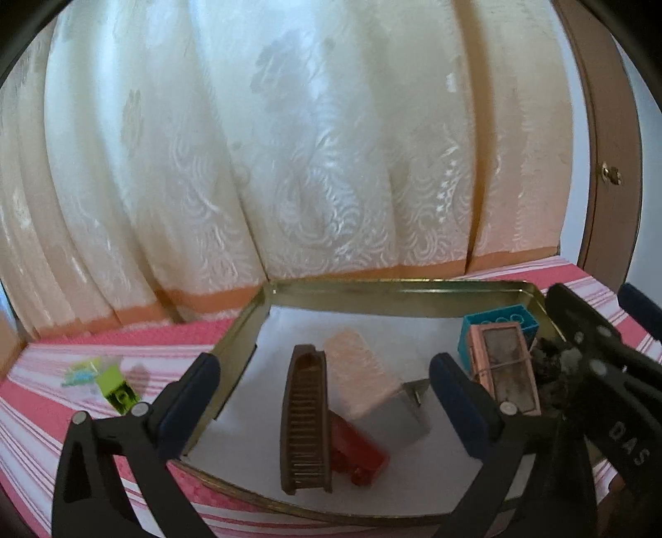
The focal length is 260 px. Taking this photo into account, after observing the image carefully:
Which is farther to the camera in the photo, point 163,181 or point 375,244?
point 375,244

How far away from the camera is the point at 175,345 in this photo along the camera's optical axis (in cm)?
26.1

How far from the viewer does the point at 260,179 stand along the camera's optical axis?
0.24 meters

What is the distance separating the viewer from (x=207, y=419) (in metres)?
0.16

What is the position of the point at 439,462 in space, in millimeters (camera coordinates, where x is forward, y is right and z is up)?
(120, 74, -115)

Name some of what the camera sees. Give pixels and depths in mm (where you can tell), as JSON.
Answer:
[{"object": "pale pink block", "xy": [356, 373]}, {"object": "cream brocade curtain", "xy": [290, 145], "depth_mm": 218}, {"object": "grey box", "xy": [397, 418]}]

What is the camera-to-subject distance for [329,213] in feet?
0.83

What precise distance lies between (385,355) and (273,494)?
13.3 cm

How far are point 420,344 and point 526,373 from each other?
4.41 inches

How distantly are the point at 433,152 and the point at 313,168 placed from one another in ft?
0.45

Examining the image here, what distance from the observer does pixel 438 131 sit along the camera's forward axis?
219 mm

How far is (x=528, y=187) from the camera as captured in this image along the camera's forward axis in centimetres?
25.8

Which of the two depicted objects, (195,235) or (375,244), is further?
(375,244)

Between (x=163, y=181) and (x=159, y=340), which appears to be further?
(x=159, y=340)

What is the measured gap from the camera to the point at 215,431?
15.8 centimetres

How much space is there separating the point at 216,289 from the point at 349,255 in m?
0.16

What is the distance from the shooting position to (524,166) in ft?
0.78

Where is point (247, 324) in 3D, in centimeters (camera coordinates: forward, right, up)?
(22.7, -7.1, -3.9)
